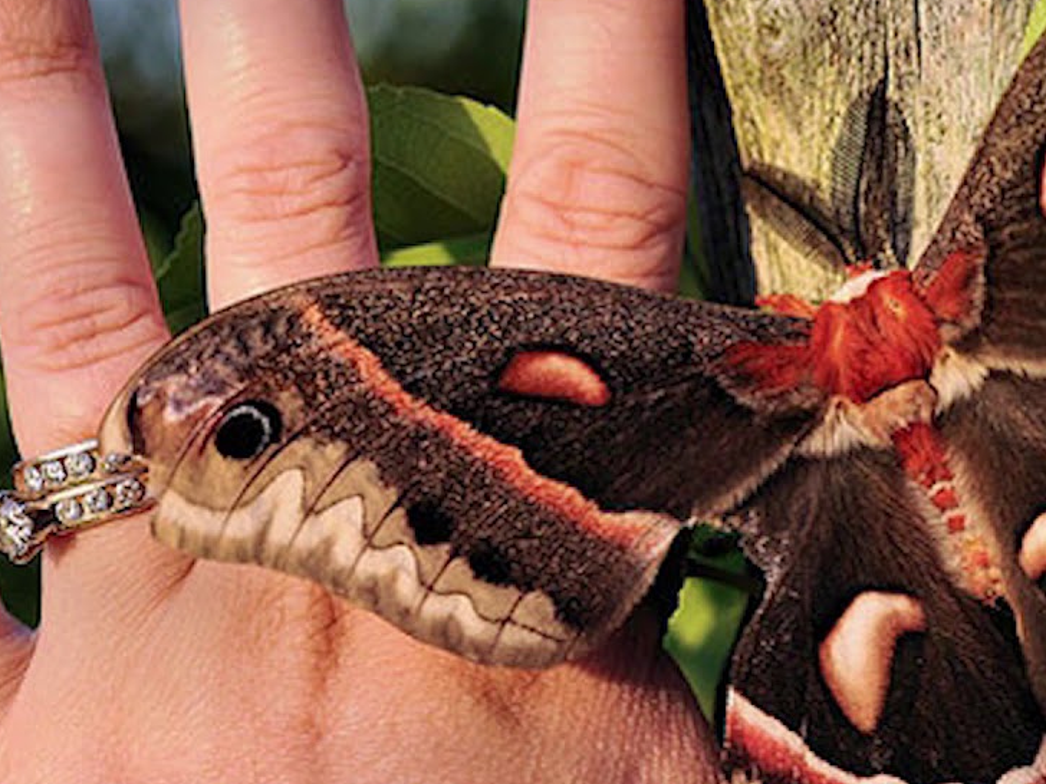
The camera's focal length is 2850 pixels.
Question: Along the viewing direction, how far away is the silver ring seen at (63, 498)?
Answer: About 0.314 metres

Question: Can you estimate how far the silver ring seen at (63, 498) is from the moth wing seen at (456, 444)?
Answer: About 0.068 metres

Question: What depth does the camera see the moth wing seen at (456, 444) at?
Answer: About 0.264 metres

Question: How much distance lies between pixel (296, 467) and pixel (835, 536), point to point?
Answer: About 0.050 metres

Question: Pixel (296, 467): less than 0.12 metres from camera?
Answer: No

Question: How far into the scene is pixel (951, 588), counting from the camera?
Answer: About 0.258 metres

